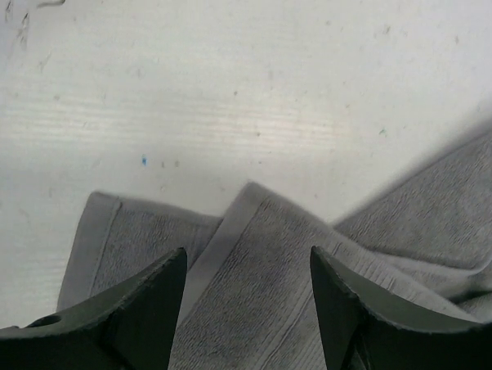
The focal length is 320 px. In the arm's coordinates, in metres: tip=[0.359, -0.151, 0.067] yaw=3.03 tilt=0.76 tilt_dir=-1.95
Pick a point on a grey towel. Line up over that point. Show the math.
Grey towel: pixel (248, 336)
Spot straight below the gripper: (231, 228)
Gap right in the image ≈ 0.009 m
Gap up in the image ≈ -0.067 m
Image right, in the arm's axes = (cos(yaw), sin(yaw)) = (cos(3.03), sin(3.03)) = (-0.994, 0.111)
Image up, in the arm's axes = (-sin(yaw), cos(yaw)) = (-0.111, -0.994)
Move = gap right * image right + gap up * image up = 0.009 * (-0.994, 0.111) + (-0.067) * (-0.111, -0.994) = (-0.002, 0.068) m
New position = tip + move = (0.359, -0.151) + (-0.002, 0.068) = (0.357, -0.083) m
Length of the move = sqrt((-0.002)^2 + 0.068^2) = 0.068 m
Lined up before the move (within 0.02 m)? 0.068 >= 0.02, so no
